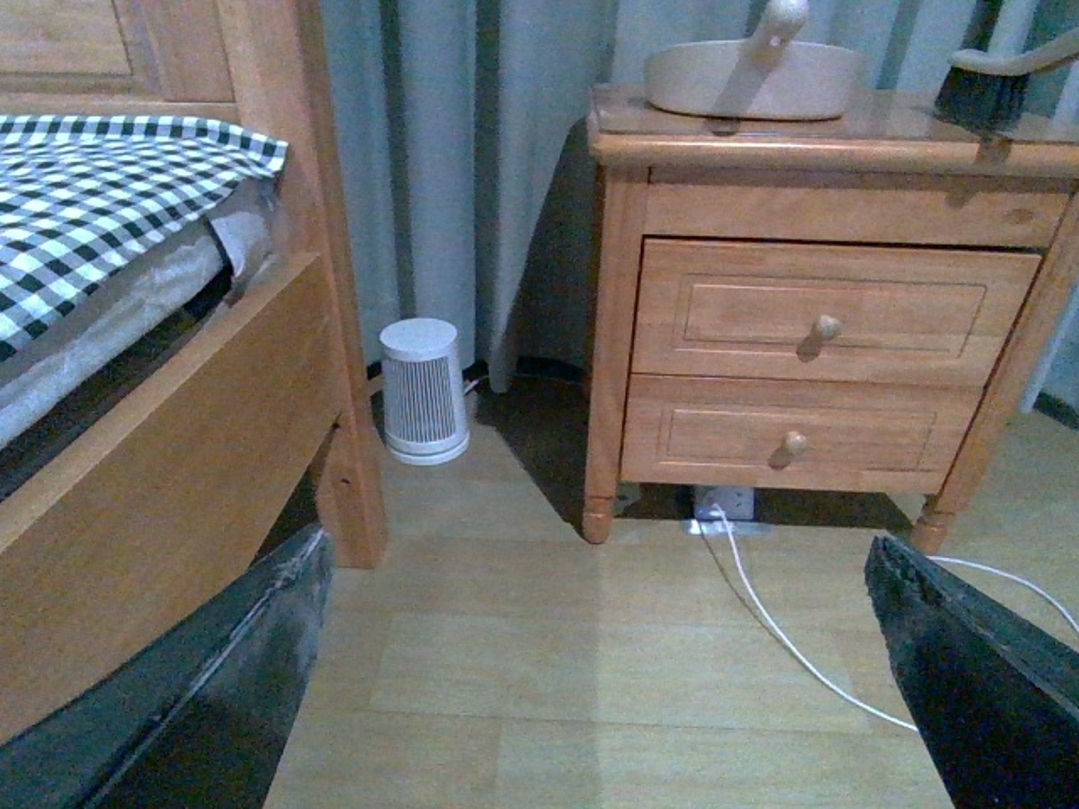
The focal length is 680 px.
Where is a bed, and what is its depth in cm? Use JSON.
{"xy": [103, 201], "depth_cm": 38.1}
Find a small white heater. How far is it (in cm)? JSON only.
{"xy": [422, 390], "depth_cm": 97.6}
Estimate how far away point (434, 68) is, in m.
0.908
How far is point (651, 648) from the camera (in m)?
0.752
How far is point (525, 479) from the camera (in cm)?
101.9
